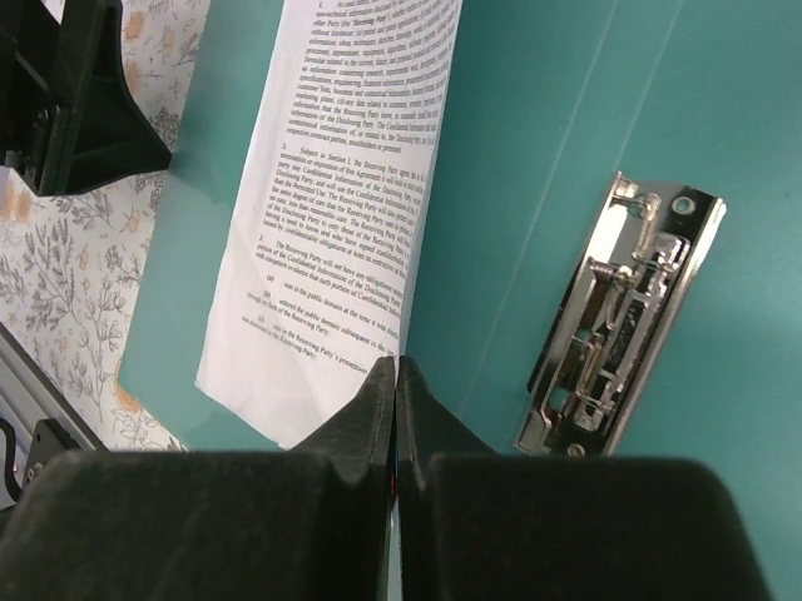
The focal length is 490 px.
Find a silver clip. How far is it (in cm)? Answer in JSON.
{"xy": [653, 234], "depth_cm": 15.5}
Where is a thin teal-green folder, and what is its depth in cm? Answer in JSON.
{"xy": [572, 90], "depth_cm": 17.5}
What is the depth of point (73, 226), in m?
0.369
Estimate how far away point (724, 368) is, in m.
0.148
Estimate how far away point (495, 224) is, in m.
0.189
